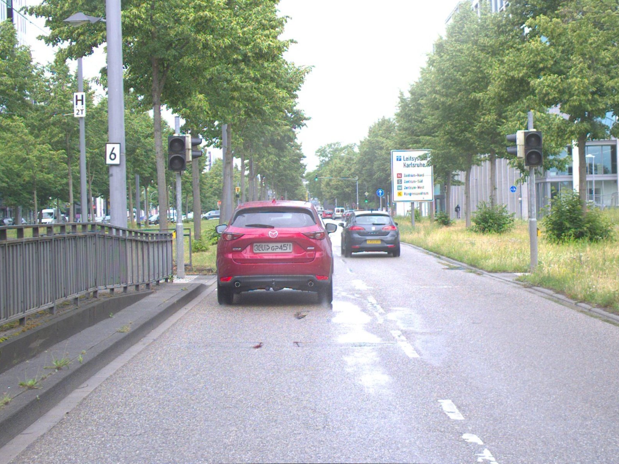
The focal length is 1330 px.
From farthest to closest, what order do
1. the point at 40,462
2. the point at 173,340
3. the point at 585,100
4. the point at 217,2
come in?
the point at 585,100
the point at 217,2
the point at 173,340
the point at 40,462

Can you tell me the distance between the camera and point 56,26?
32030mm

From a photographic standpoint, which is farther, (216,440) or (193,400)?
(193,400)

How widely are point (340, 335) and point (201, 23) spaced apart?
1462 centimetres

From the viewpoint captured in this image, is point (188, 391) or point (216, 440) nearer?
point (216, 440)

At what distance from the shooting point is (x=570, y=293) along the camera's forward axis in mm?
22154

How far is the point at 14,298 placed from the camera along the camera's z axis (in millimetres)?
11763

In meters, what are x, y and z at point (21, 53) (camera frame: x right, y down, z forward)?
(-13.18, -8.12, 60.70)

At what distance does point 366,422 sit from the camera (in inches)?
377

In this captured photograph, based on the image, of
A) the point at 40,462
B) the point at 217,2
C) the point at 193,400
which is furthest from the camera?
the point at 217,2

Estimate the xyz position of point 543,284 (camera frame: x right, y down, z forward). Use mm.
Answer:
(4295, 947, 24288)

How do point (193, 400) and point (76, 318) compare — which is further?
point (76, 318)

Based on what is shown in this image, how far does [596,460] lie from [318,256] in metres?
11.9

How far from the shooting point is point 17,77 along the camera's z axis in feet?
172

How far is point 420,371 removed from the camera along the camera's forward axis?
12.4m

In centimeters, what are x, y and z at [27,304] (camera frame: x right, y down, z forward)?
(-260, 66, 1224)

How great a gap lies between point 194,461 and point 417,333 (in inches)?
321

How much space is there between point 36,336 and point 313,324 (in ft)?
19.4

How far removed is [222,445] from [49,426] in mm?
1526

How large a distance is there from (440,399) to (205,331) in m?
6.38

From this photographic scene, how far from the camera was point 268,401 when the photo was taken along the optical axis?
10574 mm

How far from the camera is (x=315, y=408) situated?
10029 millimetres

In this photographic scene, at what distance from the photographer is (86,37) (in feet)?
98.0
